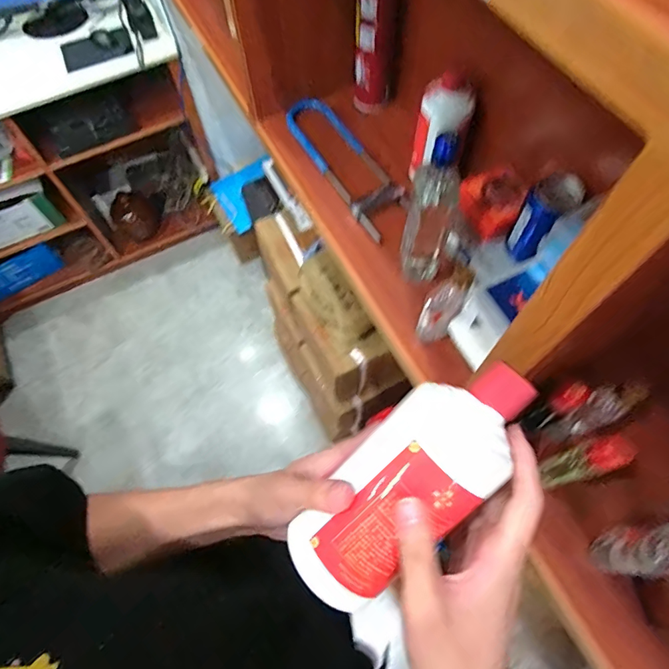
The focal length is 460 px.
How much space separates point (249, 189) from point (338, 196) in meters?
0.795

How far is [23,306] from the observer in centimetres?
180.0

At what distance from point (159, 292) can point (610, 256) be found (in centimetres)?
187.3

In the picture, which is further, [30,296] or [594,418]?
[30,296]

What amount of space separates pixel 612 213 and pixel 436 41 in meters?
0.649

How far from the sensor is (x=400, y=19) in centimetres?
71.4

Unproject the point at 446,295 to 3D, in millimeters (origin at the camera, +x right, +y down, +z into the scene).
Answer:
(141, -49, 576)

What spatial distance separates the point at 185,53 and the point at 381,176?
3.132ft

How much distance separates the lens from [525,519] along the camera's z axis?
0.271 m

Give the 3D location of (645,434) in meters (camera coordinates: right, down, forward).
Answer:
(0.396, 0.127, 0.591)

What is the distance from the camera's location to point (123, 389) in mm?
1745

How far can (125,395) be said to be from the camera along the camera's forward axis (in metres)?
1.736

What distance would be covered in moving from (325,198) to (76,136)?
106.4 cm

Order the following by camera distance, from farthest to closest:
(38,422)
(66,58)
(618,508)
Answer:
1. (38,422)
2. (66,58)
3. (618,508)

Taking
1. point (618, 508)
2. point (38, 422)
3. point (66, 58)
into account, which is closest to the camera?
point (618, 508)

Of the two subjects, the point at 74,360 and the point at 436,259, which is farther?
the point at 74,360

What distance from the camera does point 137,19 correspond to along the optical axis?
1276 mm

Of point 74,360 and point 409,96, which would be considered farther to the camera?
point 74,360

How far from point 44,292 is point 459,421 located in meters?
1.990

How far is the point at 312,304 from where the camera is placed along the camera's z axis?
3.310 ft

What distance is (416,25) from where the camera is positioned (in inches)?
28.13

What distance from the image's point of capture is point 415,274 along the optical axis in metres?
0.679

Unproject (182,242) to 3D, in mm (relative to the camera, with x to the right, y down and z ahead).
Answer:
(-662, -401, 1968)
